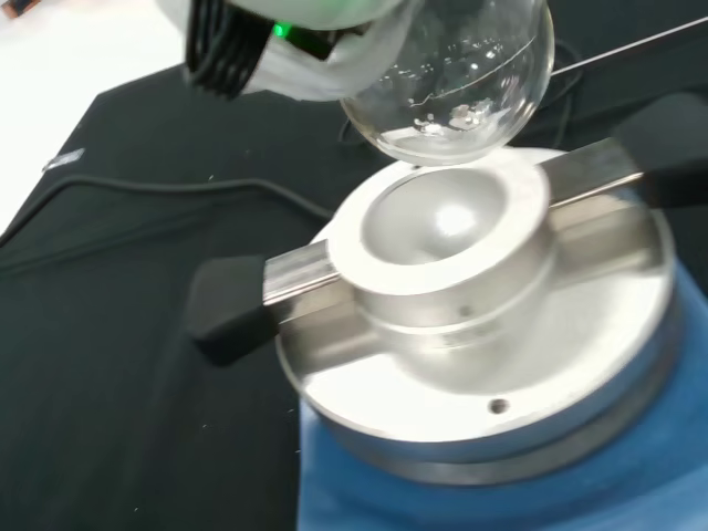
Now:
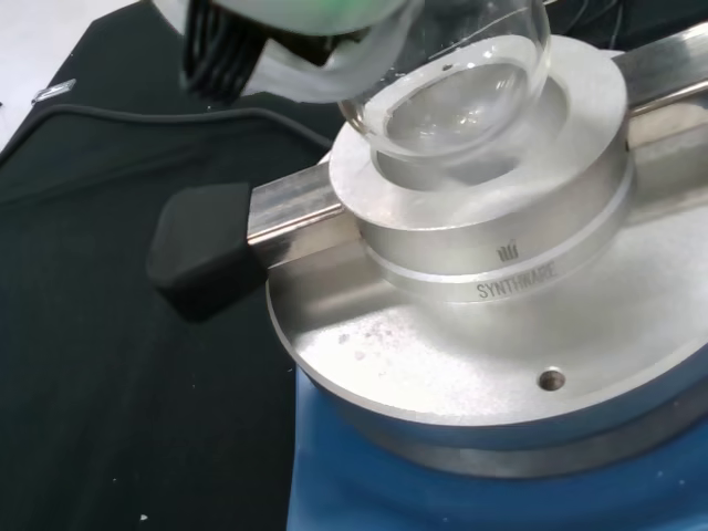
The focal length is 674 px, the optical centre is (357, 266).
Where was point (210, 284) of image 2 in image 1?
[235, 337]
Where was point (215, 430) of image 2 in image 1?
[224, 465]
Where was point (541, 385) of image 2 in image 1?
[492, 410]
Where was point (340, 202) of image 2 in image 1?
[337, 272]
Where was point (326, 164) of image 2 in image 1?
[325, 241]
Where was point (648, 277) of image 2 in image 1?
[569, 328]
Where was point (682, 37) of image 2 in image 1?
[593, 146]
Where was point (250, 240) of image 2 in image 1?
[265, 302]
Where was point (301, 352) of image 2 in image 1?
[306, 388]
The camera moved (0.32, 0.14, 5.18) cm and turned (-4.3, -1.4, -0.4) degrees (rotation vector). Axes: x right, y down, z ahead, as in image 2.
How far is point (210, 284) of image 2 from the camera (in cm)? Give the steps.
Same point in image 1: (235, 337)
Lens distortion: small
Corrected for the turn = (235, 337) rotated by (4.3, 1.4, 0.4) degrees = (252, 285)
Disparity in x = 252 − 210 = 42 px
Pixels from centre = 252 − 357 = -105 px
Depth = (focal length × move right − pixels from centre × move ahead) / disparity = (674 × 0.32 − (-105) × 5.18) / 42 = (215.68 − (-543.9)) / 42 = 759.58 / 42 = 18.1 cm
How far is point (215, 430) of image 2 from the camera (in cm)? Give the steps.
Same point in image 1: (224, 465)
Lens distortion: small
Corrected for the turn = (224, 465) rotated by (4.3, 1.4, 0.4) degrees = (242, 409)
Disparity in x = 242 − 215 = 27 px
Pixels from centre = 242 − 357 = -115 px
Depth = (focal length × move right − pixels from centre × move ahead) / disparity = (674 × 0.32 − (-115) × 5.18) / 27 = (215.68 − (-595.7)) / 27 = 811.38 / 27 = 30.1 cm
